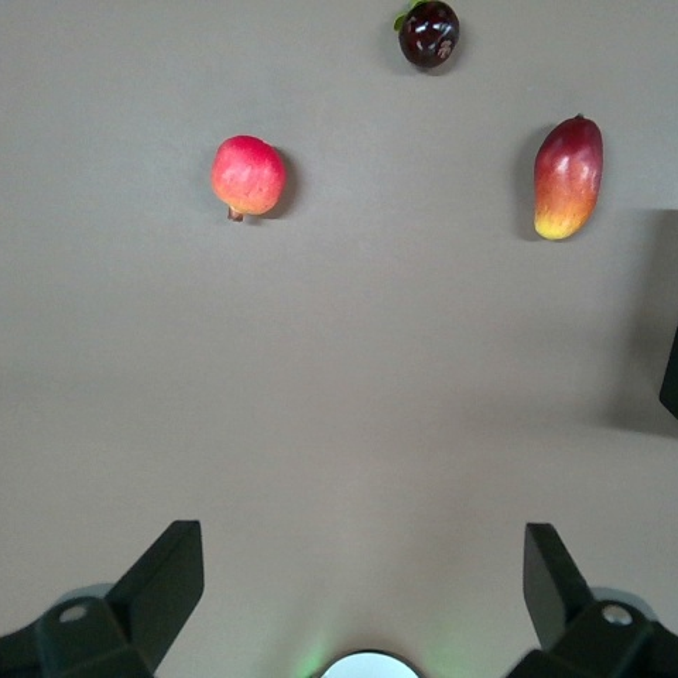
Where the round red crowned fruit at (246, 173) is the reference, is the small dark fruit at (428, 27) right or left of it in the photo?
right
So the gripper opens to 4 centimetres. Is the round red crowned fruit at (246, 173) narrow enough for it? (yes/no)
no
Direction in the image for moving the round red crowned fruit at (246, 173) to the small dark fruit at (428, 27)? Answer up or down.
up
